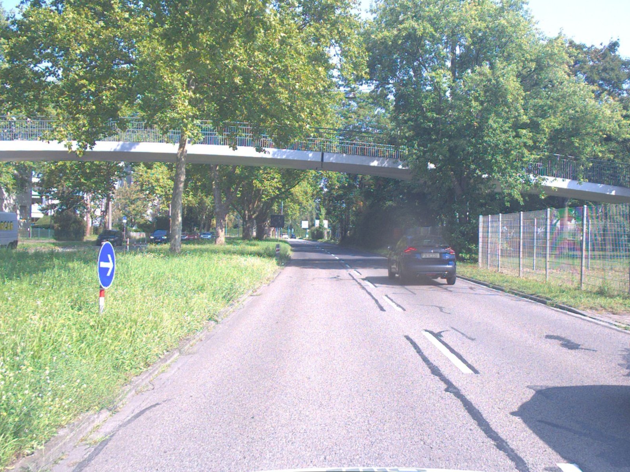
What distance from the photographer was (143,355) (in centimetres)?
712

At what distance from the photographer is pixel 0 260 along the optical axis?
15.9 meters

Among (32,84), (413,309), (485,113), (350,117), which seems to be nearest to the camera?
(413,309)

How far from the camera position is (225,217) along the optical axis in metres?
48.4

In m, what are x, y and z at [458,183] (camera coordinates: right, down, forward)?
(6.66, -2.34, 29.23)

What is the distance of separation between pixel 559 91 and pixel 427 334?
2103 cm

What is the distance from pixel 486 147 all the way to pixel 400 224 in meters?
29.2

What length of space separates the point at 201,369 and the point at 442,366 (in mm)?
2833

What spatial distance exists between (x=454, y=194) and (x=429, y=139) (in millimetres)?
3674

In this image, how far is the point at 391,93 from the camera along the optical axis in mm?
29724

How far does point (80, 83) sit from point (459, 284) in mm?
13394

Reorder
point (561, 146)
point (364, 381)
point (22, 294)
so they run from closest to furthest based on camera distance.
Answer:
1. point (364, 381)
2. point (22, 294)
3. point (561, 146)

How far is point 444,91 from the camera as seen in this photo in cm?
2580

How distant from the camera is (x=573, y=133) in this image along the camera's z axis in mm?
26333

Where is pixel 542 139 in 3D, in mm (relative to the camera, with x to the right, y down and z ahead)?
(9543, -3886, 26291)

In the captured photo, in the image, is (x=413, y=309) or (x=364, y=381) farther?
(x=413, y=309)

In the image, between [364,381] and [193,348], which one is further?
[193,348]

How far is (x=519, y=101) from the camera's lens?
79.8 ft

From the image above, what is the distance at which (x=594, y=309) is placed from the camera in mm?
12711

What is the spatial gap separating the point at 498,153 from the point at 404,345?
728 inches

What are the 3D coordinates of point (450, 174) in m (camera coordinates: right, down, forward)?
(6.01, -2.62, 27.99)

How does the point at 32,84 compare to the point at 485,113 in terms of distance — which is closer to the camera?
the point at 32,84

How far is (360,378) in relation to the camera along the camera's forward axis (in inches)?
272
